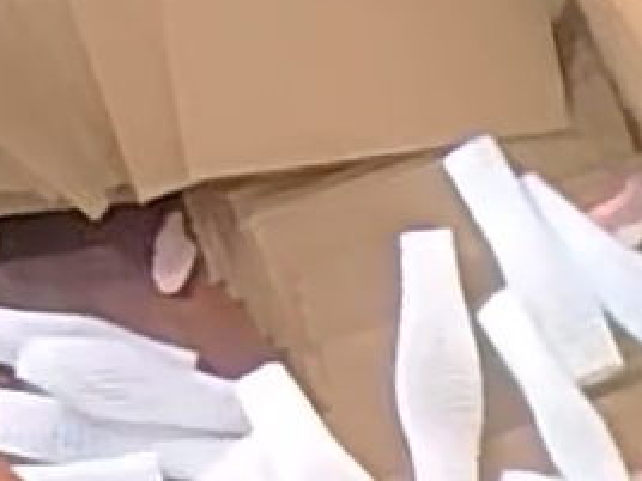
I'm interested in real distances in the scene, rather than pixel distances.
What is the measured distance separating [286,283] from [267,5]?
10.0 cm

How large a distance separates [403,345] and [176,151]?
10.5 cm

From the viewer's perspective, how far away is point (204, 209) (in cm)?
68.8

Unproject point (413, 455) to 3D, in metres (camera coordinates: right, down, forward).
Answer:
(0.031, 0.072, 0.623)

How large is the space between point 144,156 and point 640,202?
0.177 meters

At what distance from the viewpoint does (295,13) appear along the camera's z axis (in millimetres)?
682

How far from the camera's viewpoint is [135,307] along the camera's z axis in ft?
2.312

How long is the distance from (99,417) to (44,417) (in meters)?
0.020

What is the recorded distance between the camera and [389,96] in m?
0.674

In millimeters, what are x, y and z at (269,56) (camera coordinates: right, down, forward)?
(-18, -65, 675)

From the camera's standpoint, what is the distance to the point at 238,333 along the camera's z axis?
0.704 metres

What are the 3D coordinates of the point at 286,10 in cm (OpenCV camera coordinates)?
(-1.2, -8.2, 68.2)

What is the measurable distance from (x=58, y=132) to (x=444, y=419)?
0.558 feet

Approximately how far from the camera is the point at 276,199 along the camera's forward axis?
26.36 inches

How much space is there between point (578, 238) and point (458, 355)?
6.0 centimetres

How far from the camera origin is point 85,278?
71.4cm

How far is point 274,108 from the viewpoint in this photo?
665mm

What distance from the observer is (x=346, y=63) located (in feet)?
2.217
